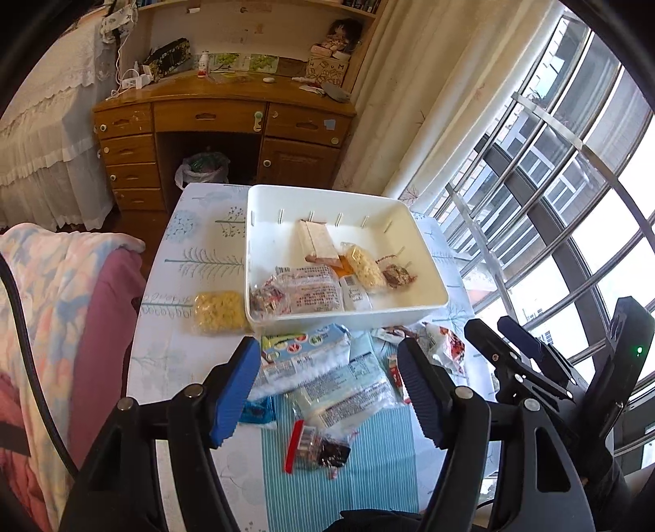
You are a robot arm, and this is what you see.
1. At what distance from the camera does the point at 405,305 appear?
45.7 centimetres
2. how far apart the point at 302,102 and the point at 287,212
61.8 centimetres
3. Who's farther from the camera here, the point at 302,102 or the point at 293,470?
The point at 302,102
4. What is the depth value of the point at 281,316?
29.4 centimetres
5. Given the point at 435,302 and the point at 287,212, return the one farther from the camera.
The point at 287,212
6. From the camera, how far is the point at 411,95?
42.4 centimetres
